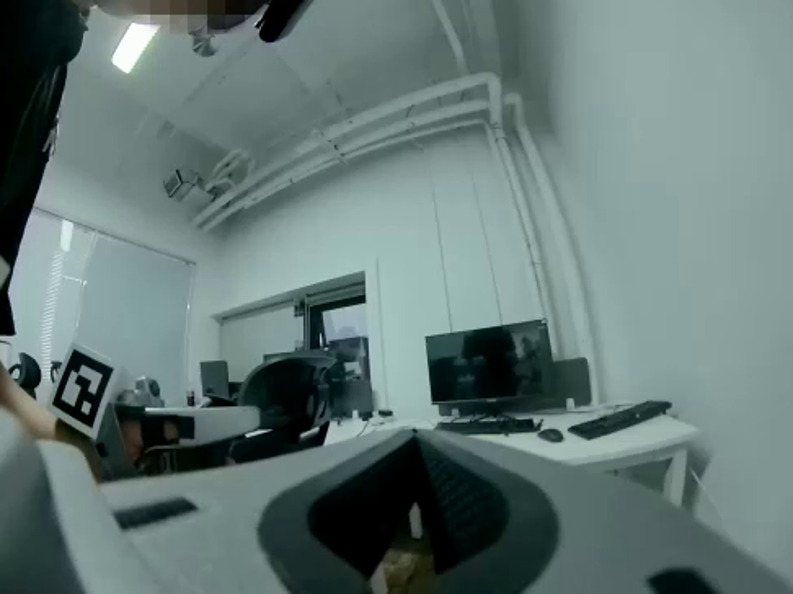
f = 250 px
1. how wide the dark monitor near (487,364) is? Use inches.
13.9 in
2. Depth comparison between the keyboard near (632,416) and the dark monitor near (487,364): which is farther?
the dark monitor
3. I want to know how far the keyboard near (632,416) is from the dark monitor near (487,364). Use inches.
26.1 in
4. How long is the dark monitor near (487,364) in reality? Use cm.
59.7 cm
